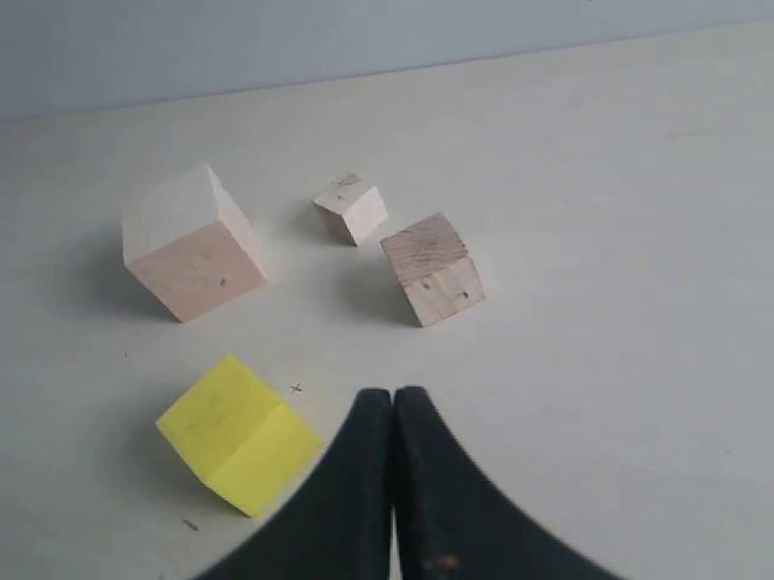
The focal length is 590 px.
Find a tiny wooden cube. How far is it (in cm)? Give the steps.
Pixel: (433, 266)
Endpoints: (413, 224), (456, 312)
Size in the image = √((456 − 413)² + (312 − 224)²) = 98 px
Physical size ≈ 6.8 cm
Distance = focal length × physical size / size in the image = 590 × 6.8 / 98 = 40.9 cm
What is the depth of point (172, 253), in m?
0.443
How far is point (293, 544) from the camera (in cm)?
6.8
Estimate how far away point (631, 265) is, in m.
0.398
